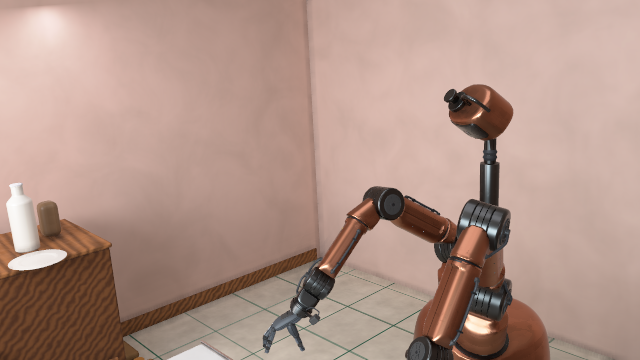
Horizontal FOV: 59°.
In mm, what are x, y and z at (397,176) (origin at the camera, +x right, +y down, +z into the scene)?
(540, -24, 3969)

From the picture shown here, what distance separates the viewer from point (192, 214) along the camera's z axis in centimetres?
385.6

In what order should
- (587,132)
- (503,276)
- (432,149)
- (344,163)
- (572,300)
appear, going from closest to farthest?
(503,276), (587,132), (572,300), (432,149), (344,163)

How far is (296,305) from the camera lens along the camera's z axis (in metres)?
1.55

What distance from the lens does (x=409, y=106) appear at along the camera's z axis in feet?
12.37

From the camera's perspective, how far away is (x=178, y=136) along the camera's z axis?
3.70 metres

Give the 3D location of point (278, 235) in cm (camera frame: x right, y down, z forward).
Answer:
(-32.2, 43.0, 441.4)

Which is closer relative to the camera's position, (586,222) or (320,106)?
(586,222)

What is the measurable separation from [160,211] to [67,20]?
126.7 centimetres

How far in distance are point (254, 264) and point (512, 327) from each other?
291.5 centimetres

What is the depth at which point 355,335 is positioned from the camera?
348.9 cm

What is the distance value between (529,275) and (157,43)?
8.703ft

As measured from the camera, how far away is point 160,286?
3765 mm

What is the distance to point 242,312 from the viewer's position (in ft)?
12.68

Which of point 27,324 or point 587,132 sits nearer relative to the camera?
point 27,324

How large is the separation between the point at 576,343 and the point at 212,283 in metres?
2.38

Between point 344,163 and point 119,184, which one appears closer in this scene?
point 119,184

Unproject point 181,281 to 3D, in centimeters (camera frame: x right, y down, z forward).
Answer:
(-94.2, 69.0, 387.1)

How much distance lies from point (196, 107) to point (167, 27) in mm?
535

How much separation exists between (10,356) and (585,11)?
3158mm

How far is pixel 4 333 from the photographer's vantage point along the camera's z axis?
2.48 m

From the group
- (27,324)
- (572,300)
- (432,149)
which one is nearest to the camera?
(27,324)

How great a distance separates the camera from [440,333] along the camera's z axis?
1.11 metres
